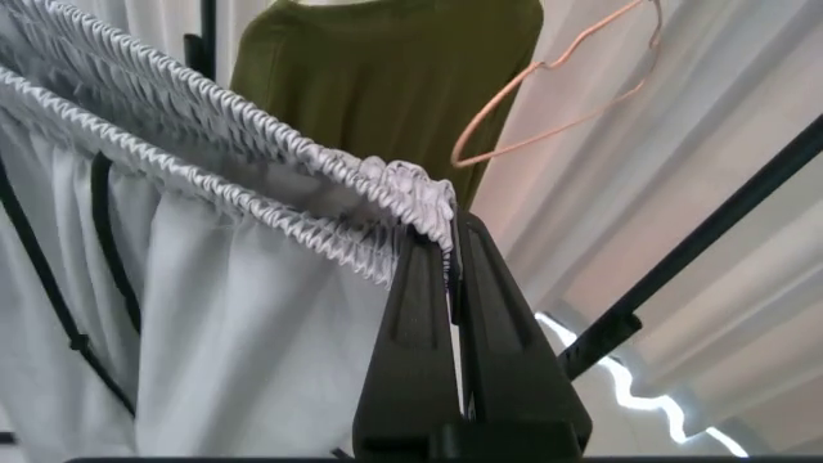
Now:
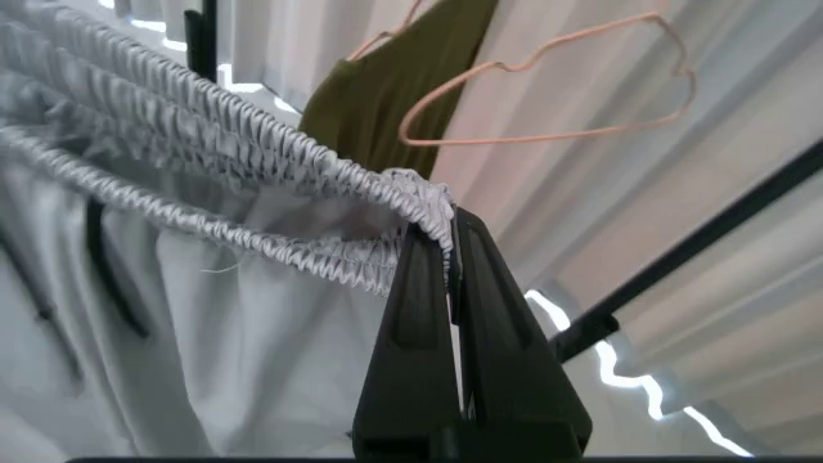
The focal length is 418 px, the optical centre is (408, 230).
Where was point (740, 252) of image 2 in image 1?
[749, 258]
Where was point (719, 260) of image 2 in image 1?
[729, 267]
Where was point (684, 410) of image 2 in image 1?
[707, 431]
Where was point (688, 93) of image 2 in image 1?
[682, 99]
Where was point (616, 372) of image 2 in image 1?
[632, 392]
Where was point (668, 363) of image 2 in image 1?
[685, 381]
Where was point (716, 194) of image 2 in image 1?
[720, 200]
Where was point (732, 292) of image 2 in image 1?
[745, 300]
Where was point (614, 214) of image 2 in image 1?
[617, 226]
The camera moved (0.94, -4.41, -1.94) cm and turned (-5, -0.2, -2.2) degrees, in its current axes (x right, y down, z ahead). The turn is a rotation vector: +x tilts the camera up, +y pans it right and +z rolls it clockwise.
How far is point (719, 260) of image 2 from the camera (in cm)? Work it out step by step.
Same point in image 1: (729, 267)
Lens distortion: small
Without the rotation = (729, 267) rotated by (5, 0.2, 2.2) degrees = (729, 243)
Parallax in y = 243 - 260 = -17 px
Pixels from centre = 243 - 230 = 13 px
Depth = (focal length · move down - pixels from centre · move ahead) / parallax = (418 · (-4.41) - 13 · (-1.94)) / (-17) = (-1843.38 - (-25.22)) / (-17) = -1818.16 / (-17) = 107.0 cm
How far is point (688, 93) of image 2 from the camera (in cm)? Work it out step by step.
Same point in image 1: (682, 99)
Lens distortion: small
Without the rotation = (682, 99) rotated by (5, 0.2, 2.2) degrees = (698, 69)
Parallax in y = 69 - 93 = -24 px
Pixels from centre = 69 - 230 = -161 px
Depth = (focal length · move down - pixels from centre · move ahead) / parallax = (418 · (-4.41) - (-161) · (-1.94)) / (-24) = (-1843.38 - 312.34) / (-24) = -2155.72 / (-24) = 89.8 cm
